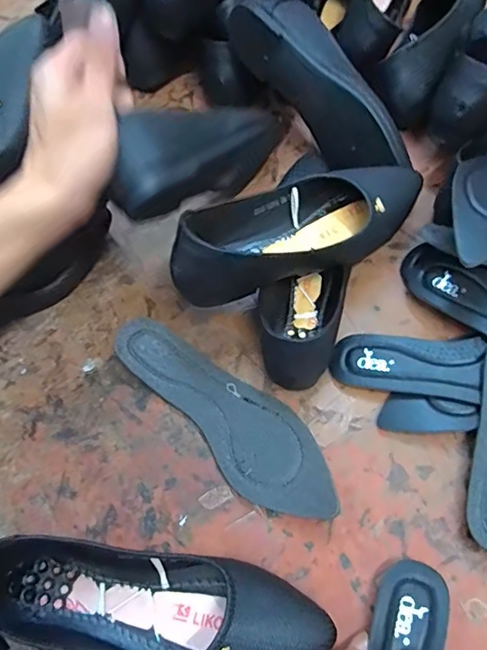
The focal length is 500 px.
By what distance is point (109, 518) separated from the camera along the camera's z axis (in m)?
0.404

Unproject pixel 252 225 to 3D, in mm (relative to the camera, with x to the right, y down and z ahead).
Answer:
(9, -86, 462)

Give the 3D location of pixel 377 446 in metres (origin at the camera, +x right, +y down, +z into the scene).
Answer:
(0.114, 0.104, 0.411)

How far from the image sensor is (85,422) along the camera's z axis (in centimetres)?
45.0

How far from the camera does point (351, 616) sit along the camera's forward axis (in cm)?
34.6

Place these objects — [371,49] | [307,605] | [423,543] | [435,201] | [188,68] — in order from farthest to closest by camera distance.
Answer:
1. [188,68]
2. [371,49]
3. [435,201]
4. [423,543]
5. [307,605]

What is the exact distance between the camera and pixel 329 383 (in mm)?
444

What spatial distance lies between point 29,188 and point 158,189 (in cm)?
8.8

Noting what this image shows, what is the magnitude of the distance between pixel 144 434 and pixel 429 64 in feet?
1.562

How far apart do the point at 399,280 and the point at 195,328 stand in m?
0.205

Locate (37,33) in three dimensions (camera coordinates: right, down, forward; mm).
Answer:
(-155, -219, 425)

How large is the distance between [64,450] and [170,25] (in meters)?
0.454

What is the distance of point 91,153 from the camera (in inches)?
14.28

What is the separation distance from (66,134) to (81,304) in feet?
0.636

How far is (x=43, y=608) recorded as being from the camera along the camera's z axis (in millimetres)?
365

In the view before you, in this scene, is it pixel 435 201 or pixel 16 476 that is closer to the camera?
pixel 16 476

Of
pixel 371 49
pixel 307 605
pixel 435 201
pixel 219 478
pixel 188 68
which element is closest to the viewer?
pixel 307 605

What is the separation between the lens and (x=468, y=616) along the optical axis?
338mm

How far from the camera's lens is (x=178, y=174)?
1.344 ft

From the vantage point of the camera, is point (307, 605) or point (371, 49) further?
point (371, 49)

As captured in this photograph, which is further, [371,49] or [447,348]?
[371,49]

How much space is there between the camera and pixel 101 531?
40.0 cm

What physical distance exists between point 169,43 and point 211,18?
2.19 inches
